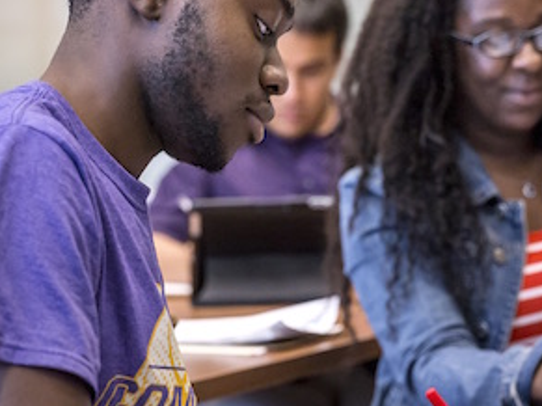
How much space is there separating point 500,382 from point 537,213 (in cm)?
42

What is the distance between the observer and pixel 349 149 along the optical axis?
2679 mm

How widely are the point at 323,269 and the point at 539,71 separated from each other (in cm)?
66

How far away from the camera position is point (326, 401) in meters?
3.26

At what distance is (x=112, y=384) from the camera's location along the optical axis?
54.2 inches

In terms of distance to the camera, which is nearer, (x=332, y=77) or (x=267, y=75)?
(x=267, y=75)

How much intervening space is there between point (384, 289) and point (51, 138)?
3.71ft

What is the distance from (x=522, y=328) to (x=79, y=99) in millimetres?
1121

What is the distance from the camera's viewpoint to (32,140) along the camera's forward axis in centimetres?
135

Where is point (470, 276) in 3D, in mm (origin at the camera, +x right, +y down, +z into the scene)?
(307, 114, 2441)

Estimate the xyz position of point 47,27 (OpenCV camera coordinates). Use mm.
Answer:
(-738, -581, 5210)

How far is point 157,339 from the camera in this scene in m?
1.43

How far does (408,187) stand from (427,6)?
0.32 meters

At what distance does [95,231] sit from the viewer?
4.49 feet

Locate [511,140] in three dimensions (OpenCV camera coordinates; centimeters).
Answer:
(40, -10, 261)

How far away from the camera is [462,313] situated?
2425mm

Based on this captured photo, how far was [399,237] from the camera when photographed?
246cm

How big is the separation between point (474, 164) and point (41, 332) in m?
1.40

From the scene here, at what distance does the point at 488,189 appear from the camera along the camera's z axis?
251cm
